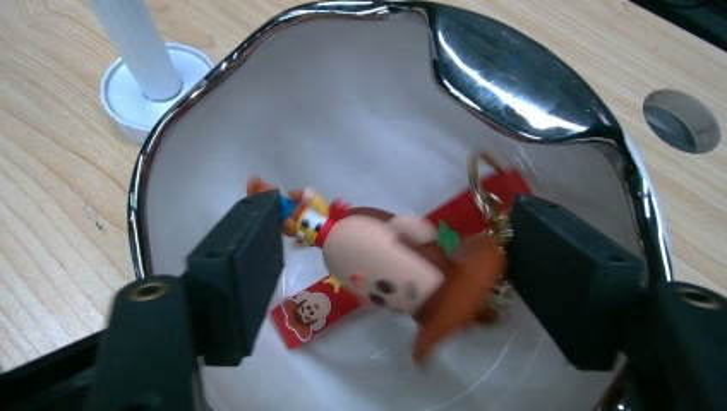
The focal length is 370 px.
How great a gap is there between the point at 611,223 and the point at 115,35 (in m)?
0.192

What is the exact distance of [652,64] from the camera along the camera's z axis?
25.4 cm

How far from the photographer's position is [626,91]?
24.1cm

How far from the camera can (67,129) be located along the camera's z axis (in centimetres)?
19.4

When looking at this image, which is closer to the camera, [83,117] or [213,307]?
[213,307]

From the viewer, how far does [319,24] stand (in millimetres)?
102

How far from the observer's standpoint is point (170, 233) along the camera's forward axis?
10.6 cm

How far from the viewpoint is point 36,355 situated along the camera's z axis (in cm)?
15.2

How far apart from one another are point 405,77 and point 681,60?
25.1 cm

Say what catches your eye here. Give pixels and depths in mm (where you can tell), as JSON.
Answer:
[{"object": "small doll keychain", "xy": [386, 261]}, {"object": "white bowl", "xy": [360, 110], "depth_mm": 142}]

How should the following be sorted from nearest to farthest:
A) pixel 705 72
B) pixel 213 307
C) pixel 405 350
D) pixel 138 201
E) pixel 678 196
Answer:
pixel 213 307 < pixel 138 201 < pixel 405 350 < pixel 678 196 < pixel 705 72

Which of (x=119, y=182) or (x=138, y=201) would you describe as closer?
(x=138, y=201)

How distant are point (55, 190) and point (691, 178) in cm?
34.7

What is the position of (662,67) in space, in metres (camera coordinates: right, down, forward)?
(0.205, -0.094, 0.253)

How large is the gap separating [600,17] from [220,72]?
285 millimetres

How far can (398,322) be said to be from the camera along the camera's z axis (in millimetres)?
161

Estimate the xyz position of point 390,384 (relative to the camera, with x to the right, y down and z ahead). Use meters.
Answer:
(0.011, 0.072, 0.150)

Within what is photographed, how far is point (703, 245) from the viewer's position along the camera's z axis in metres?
0.201
